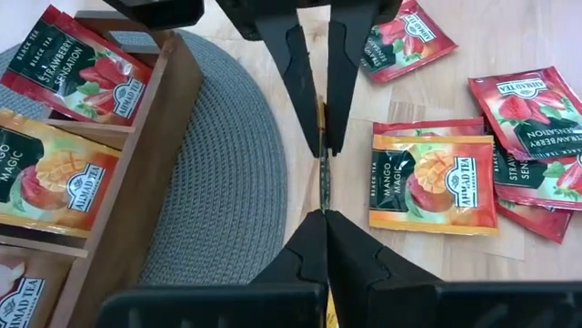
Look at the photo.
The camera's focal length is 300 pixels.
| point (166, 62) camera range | 20.5 cm |
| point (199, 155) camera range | 22.9 cm |
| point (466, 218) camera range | 17.8 cm |
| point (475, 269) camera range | 17.8 cm |
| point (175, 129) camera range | 22.6 cm |
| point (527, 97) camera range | 20.7 cm |
